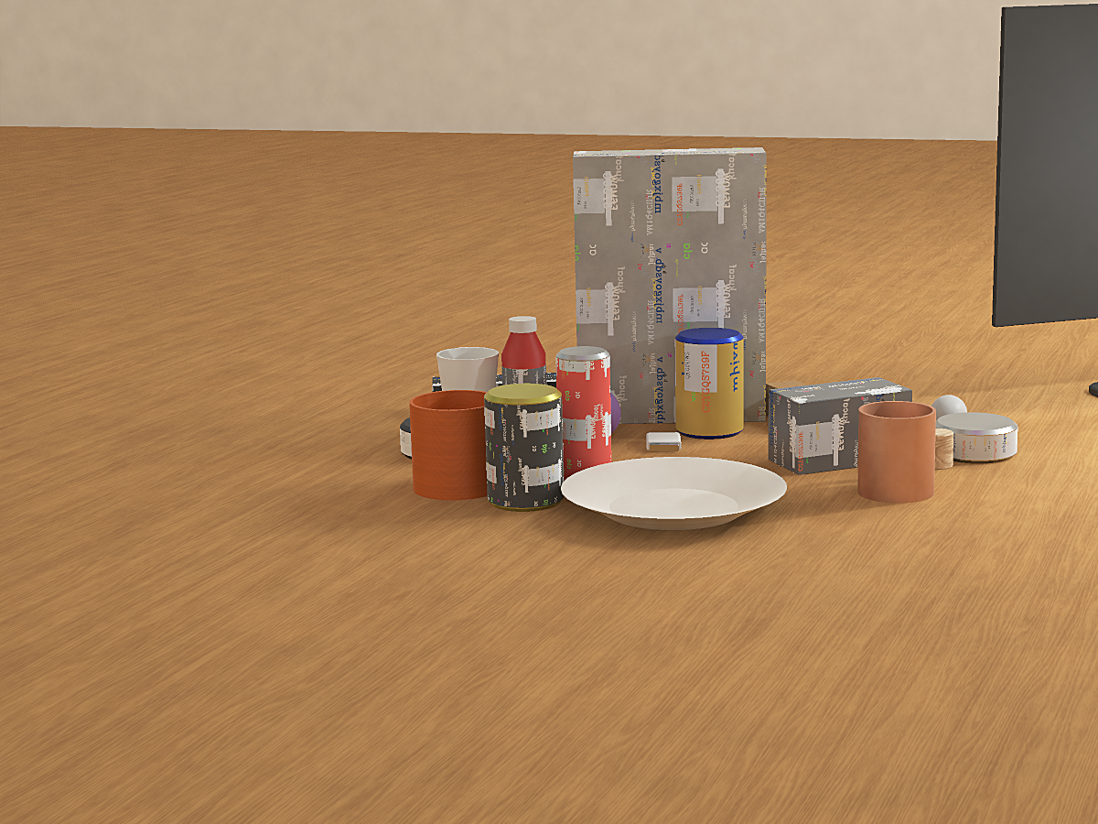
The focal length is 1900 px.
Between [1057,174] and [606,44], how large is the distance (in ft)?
11.44

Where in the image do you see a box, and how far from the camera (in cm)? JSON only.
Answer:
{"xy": [823, 422], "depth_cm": 190.3}

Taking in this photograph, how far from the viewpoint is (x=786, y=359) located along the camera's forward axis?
8.020ft

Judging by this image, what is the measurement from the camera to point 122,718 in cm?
133.6

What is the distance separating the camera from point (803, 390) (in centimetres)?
194.0

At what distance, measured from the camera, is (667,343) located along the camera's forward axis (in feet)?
6.91

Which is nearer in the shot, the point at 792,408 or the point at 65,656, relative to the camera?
the point at 65,656

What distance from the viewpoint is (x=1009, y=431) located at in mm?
1931

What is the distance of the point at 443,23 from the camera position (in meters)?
5.61

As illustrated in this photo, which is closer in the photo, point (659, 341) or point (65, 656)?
point (65, 656)

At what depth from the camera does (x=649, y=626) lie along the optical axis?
149.1cm

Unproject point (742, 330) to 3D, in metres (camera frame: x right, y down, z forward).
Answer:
(0.214, -0.090, 2.101)

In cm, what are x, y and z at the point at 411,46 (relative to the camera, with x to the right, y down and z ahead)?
(-41.0, -109.0, 567.0)

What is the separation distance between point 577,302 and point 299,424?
1.148 ft

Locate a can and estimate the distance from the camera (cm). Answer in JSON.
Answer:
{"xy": [585, 406], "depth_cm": 185.6}

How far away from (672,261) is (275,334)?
31.51 inches

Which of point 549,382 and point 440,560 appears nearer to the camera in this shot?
point 440,560

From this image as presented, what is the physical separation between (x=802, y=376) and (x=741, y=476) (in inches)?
20.56

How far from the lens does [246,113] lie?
5943 millimetres
